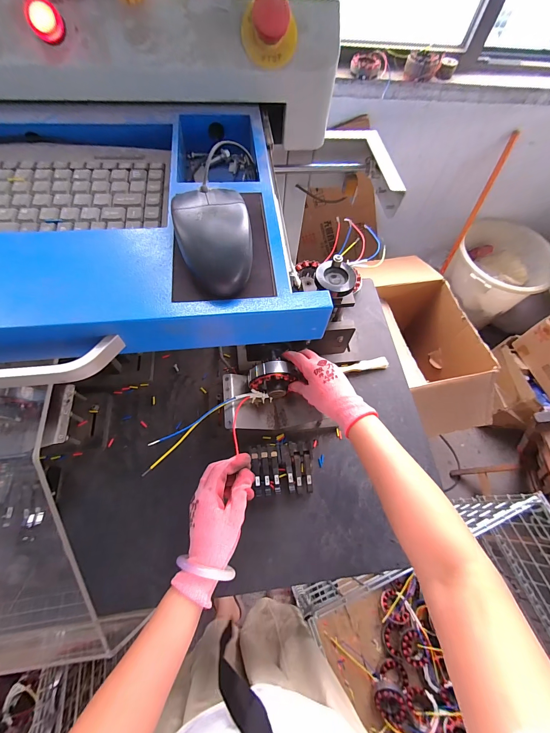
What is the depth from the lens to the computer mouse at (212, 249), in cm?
23.2
